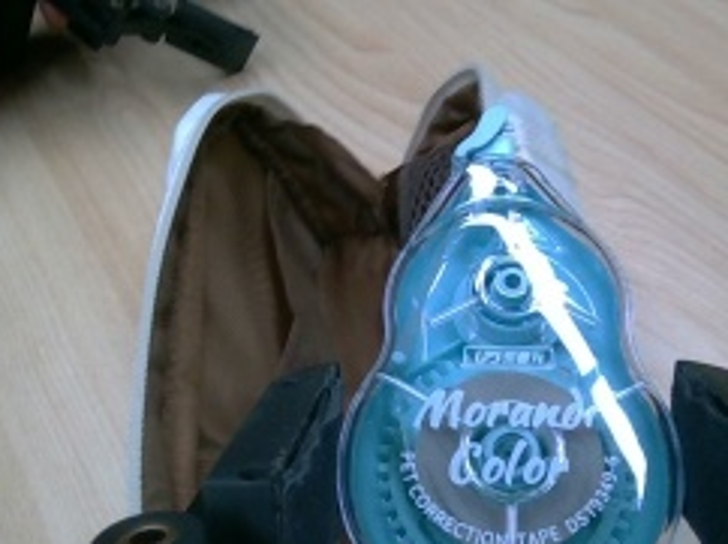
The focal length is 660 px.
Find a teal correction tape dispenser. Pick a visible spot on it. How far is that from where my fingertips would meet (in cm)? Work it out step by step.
Where the fingertips would meet: pixel (501, 410), depth ≈ 11.2 cm
Teal correction tape dispenser: pixel (509, 464), depth ≈ 7.9 cm
Ahead = object depth - fingertip depth = 7.9 - 11.2 = -3.3 cm
Right of the fingertips ≈ -0.2 cm
Down from the fingertips ≈ 0.4 cm
Distance = √(ahead² + right² + down²) = √((-3.3)² + (-0.2)² + 0.4²) = 3.3 cm
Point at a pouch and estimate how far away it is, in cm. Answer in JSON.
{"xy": [284, 226], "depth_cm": 22.6}
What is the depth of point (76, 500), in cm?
24.0
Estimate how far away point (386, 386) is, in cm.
8.5
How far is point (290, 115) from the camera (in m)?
0.215
